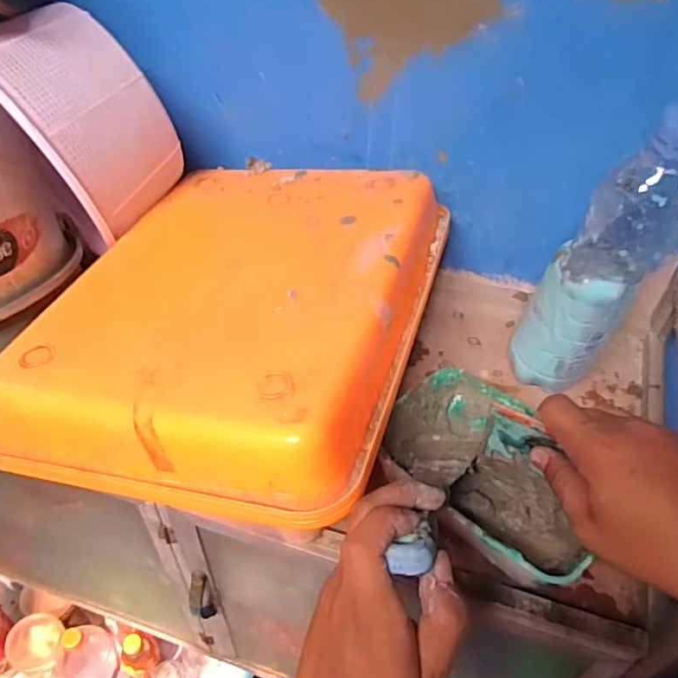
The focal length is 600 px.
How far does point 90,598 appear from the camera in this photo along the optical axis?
69.6 centimetres

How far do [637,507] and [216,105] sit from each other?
485 millimetres

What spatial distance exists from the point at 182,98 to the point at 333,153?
15.3cm

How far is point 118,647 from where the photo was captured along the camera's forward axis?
0.966 m

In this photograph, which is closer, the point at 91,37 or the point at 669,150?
the point at 669,150

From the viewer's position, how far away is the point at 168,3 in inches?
20.61

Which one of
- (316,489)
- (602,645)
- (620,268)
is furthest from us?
(620,268)

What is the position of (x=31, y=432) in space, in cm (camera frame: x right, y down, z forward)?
(-19.8, 6.1, 37.6)

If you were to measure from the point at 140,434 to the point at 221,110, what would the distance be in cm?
36.6

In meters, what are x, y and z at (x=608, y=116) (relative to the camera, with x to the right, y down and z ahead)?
(0.202, -0.166, 0.480)

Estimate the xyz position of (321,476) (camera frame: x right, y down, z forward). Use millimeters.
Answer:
(-10, 73, 316)

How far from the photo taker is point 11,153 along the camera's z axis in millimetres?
435

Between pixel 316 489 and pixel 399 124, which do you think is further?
pixel 399 124

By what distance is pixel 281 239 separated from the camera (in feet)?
1.533

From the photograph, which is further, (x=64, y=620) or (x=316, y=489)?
(x=64, y=620)

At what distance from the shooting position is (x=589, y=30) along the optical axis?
448 millimetres

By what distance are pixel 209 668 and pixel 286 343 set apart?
0.892 m

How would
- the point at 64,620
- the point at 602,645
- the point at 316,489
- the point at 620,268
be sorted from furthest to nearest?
the point at 64,620
the point at 620,268
the point at 602,645
the point at 316,489

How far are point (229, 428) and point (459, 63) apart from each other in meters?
0.347

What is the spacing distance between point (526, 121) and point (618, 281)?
0.156 m

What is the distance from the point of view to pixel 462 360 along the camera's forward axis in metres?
0.563

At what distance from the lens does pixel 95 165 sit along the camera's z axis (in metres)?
0.468

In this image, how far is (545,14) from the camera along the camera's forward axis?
0.450 metres
